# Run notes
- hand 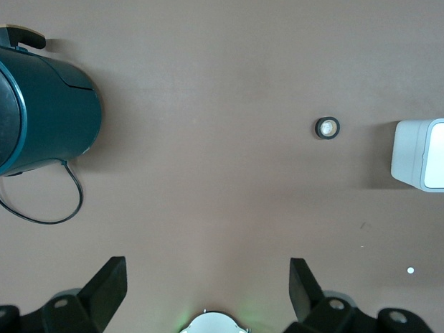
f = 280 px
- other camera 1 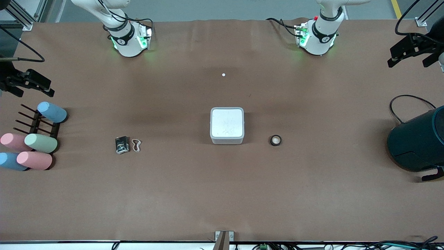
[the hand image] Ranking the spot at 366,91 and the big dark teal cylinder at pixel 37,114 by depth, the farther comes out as the spot at 366,91.
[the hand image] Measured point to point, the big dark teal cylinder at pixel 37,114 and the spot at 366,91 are 66.5 cm apart.
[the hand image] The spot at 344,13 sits 61.3 cm from the camera.
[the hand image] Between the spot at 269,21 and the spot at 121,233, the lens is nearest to the spot at 269,21.
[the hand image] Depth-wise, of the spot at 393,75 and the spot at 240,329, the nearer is the spot at 393,75.
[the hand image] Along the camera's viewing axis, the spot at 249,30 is 62.3 cm out.
